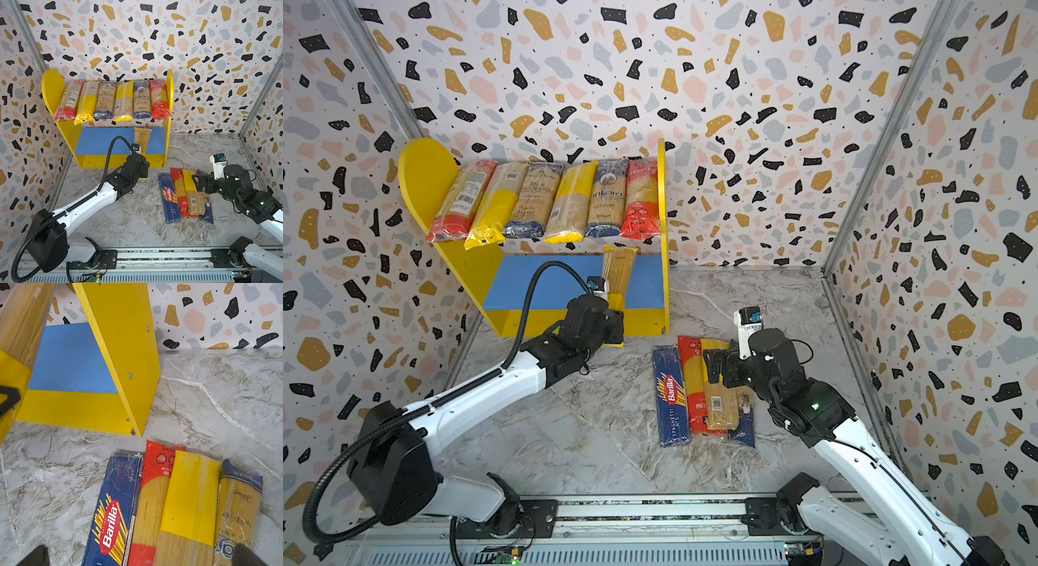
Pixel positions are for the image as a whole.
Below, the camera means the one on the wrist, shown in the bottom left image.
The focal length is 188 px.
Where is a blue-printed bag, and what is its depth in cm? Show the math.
Position in the image: (238, 505)
Edge pixels: (214, 536), (252, 540)
Size in pixels = sqrt((252 - 214)^2 + (540 - 536)^2) = 38 px
Real size: about 5.3 cm
Depth = focal length * real size / size in pixels = 188 * 5.3 / 38 = 26.2 cm
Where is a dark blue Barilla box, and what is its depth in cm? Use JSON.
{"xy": [112, 527], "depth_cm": 32.6}
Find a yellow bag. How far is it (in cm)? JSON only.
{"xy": [191, 495], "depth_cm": 30.8}
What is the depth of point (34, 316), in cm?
26.0
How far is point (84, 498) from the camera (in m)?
0.397
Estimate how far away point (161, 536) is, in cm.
28.4
